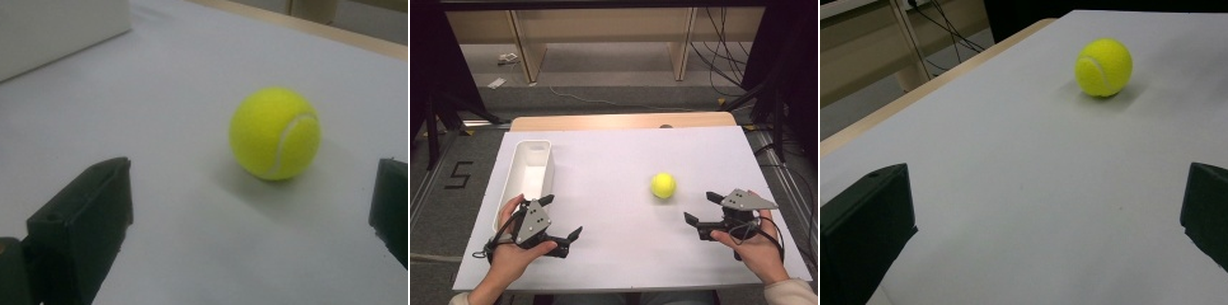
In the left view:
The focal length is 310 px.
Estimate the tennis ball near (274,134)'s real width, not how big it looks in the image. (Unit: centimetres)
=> Just about 6.3 centimeters.
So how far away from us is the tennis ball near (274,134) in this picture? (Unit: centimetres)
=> The tennis ball near (274,134) sits about 20.2 centimeters away.
